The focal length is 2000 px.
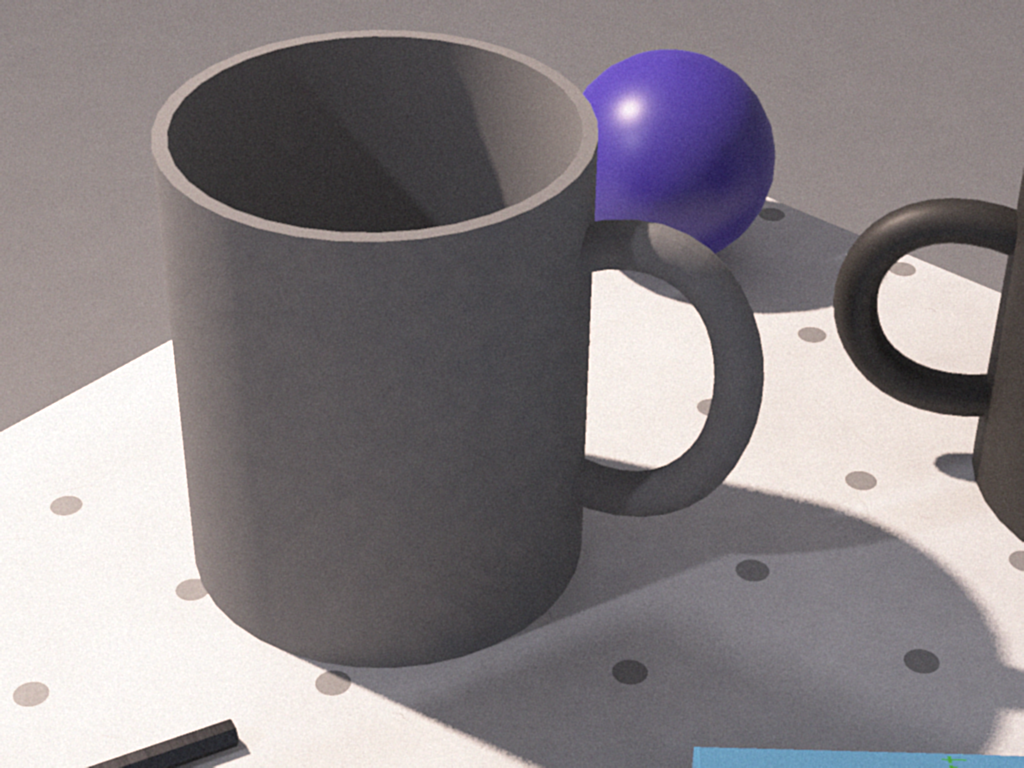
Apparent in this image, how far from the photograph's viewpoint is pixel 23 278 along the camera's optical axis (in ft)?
7.39

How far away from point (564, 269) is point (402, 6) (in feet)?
8.32

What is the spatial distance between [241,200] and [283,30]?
95.20 inches

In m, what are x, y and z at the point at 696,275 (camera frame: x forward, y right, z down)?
(0.381, 0.035, -0.021)

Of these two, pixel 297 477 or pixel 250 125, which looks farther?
pixel 250 125

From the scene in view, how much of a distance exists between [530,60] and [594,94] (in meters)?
0.11

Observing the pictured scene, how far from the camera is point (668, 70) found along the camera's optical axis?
51.1 cm

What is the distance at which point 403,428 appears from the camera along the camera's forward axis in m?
0.38

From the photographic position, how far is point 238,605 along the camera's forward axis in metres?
0.42

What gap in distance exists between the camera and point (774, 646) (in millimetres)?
418

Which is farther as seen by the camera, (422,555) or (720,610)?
(720,610)

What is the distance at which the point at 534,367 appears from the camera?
15.12 inches

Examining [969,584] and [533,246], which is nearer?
[533,246]

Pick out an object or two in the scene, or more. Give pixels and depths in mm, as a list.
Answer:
- ball (681, 145): 503 mm

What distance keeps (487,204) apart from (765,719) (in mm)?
126

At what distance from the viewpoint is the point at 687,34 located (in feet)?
9.16

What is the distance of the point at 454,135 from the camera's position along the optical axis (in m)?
0.43

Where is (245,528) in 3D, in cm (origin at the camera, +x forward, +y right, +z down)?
(40.2, -5.4, 2.9)
